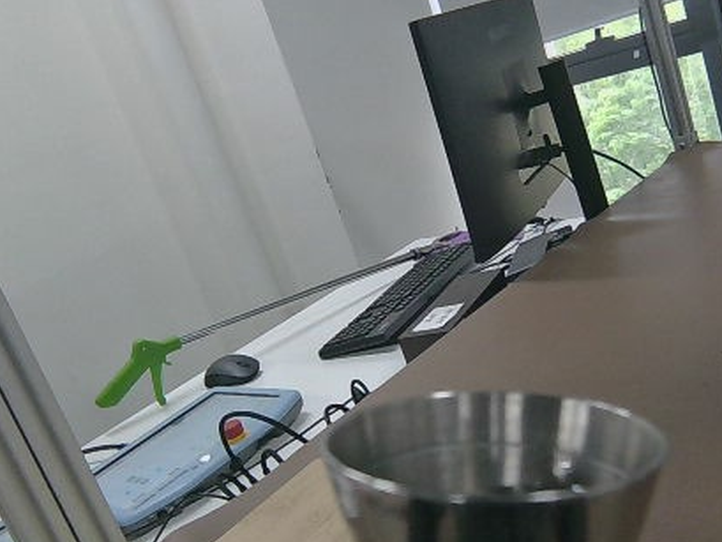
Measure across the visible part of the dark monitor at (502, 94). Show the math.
True size ≈ 31.2 cm
Edge pixels: (476, 5), (536, 212)
Size in the image = sqrt((536 - 476)^2 + (212 - 5)^2) = 216 px
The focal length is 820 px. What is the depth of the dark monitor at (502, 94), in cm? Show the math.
Distance from the camera = focal length * true size / size in the image = 820 * 31.2 / 216 = 118.4 cm
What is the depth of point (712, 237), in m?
0.971
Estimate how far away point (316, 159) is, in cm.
253.1
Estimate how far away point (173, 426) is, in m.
1.193
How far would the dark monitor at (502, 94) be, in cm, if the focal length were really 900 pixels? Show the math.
Distance from the camera = focal length * true size / size in the image = 900 * 31.2 / 216 = 130.0 cm
